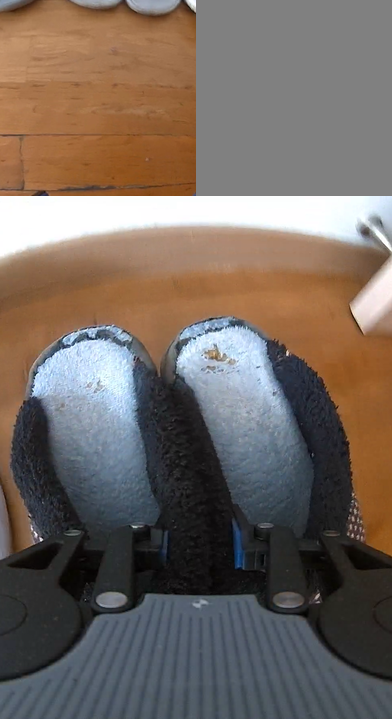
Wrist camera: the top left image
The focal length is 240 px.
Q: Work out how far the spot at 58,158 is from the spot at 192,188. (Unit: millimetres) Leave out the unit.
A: 173
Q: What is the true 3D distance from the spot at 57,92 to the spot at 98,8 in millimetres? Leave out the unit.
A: 138
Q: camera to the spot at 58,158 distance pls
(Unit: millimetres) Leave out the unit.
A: 254
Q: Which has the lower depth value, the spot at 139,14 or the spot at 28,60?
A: spot at 28,60
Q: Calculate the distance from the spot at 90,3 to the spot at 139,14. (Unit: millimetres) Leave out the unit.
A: 76
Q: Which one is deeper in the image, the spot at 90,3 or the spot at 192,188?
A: spot at 90,3
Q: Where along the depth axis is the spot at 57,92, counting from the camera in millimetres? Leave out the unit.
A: 279
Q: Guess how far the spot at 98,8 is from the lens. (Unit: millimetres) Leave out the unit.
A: 319
